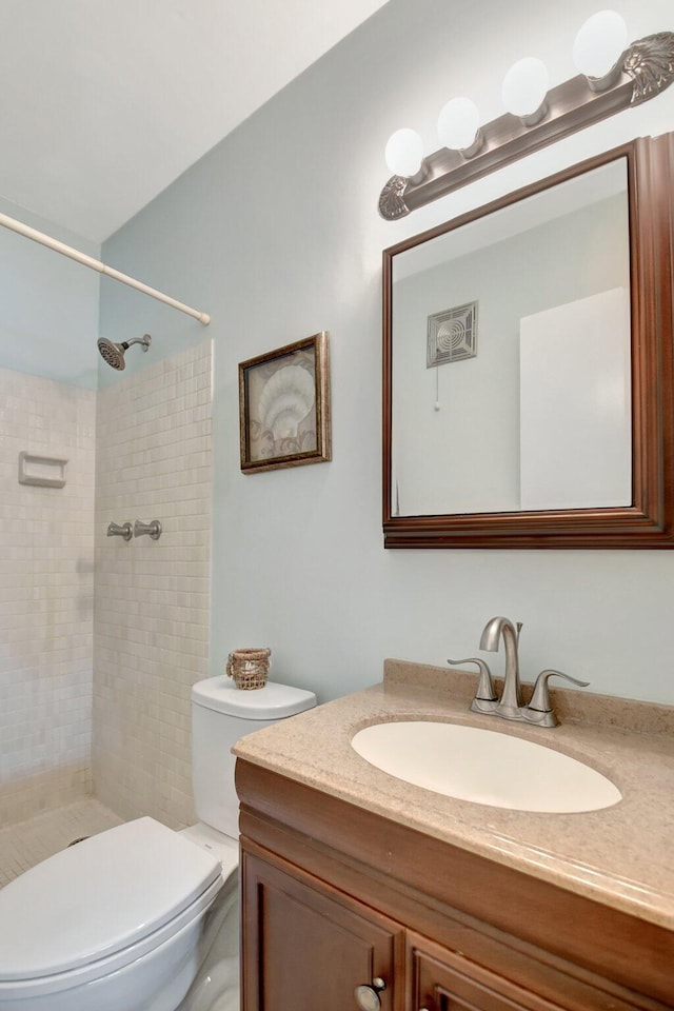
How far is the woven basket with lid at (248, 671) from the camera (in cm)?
145.7
